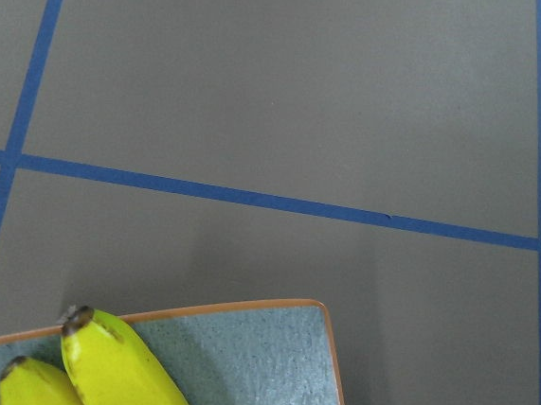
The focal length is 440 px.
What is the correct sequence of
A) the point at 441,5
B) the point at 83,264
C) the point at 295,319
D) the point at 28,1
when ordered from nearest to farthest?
the point at 295,319 < the point at 83,264 < the point at 28,1 < the point at 441,5

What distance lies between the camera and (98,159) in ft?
1.015

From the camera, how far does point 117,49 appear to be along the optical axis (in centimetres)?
32.6

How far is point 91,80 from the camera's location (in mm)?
318

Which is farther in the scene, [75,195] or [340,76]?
[340,76]

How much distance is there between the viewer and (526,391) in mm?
332

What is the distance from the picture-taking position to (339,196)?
13.16 inches

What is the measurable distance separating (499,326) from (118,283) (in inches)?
11.21

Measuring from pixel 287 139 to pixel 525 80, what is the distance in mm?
225

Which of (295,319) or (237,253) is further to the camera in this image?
(237,253)

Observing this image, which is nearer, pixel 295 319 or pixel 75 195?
pixel 295 319

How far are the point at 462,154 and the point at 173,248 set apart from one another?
0.242 m

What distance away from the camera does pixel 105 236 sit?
0.301 m

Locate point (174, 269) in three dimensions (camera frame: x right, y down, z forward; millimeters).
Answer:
(-66, 46, 305)

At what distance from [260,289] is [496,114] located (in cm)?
25.0

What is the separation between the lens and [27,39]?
0.316 metres

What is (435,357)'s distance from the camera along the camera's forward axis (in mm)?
325

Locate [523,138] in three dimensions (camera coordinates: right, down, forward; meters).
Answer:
(0.217, -0.055, 0.371)

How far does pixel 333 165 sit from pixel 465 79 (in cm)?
14.5

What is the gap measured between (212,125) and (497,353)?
0.277 meters

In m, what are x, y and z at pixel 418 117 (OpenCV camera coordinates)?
(0.121, -0.070, 0.357)

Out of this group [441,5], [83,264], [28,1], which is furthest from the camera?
[441,5]

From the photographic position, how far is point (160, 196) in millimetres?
312
